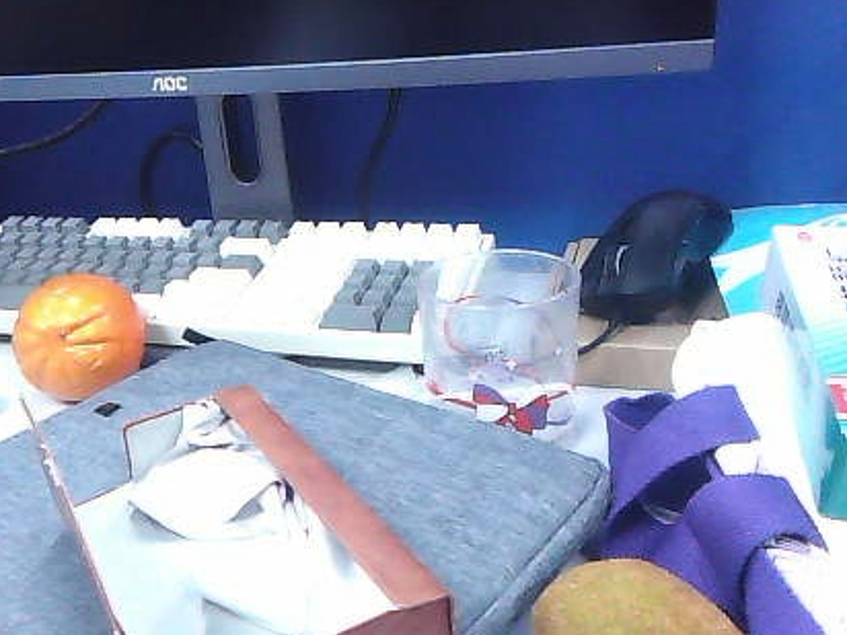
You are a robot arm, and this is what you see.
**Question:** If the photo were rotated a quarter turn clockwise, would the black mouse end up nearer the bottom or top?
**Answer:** Bottom

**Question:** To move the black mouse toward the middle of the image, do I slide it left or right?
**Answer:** Left

